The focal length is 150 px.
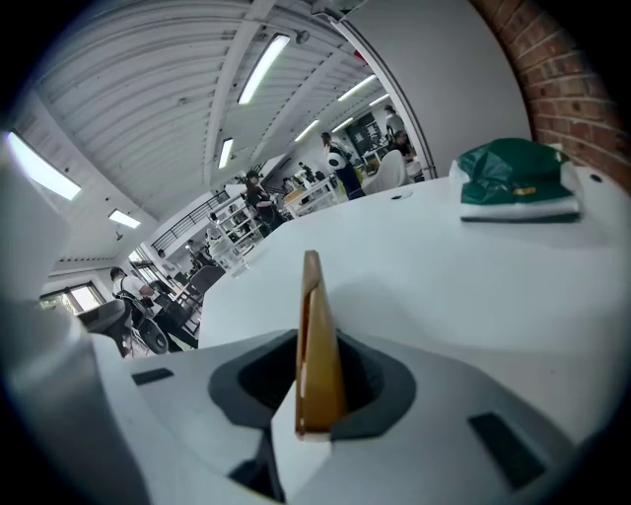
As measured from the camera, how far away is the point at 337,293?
0.618ft

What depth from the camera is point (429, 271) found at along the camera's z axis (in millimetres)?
134

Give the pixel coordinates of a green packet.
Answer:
[518, 178]

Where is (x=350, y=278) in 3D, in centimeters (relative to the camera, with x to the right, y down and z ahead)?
(4.5, 3.1, 19.7)

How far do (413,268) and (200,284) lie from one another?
2142mm

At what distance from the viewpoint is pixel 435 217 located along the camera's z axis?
18.9 centimetres

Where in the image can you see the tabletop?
(474, 287)

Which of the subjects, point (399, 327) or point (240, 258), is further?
point (240, 258)

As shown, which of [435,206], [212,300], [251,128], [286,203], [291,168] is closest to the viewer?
[435,206]

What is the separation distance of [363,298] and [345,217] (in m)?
0.285

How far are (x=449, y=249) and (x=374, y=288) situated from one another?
0.099 metres

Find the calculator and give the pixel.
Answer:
[314, 339]

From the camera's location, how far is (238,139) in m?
2.895

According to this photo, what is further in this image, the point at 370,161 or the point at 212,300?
the point at 370,161

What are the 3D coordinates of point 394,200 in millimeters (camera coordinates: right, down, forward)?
(181, -128, 313)

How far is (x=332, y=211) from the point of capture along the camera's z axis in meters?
0.517

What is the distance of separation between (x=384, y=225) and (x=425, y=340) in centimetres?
20.7

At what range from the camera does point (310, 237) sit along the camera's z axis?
425 mm

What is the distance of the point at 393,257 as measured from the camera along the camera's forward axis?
7.08 inches

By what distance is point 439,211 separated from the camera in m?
0.193
